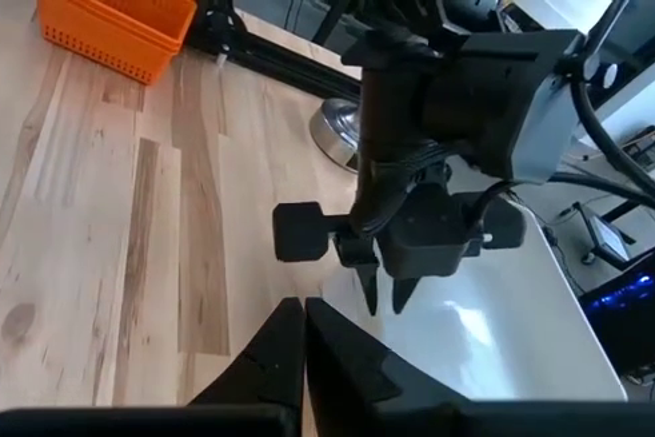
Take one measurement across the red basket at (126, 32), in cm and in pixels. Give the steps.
True span: about 14.4 cm
Opposite edges: (54, 42), (182, 42)
Span in pixels = 182 - 54 = 128 px
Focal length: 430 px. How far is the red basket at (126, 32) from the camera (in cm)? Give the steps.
Depth = focal length * true span / span in pixels = 430 * 14.4 / 128 = 48.4 cm
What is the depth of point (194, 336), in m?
0.34
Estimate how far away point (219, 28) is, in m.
0.60
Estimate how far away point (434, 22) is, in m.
0.28
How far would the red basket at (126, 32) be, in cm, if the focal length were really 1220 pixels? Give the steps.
Depth = focal length * true span / span in pixels = 1220 * 14.4 / 128 = 137.2 cm
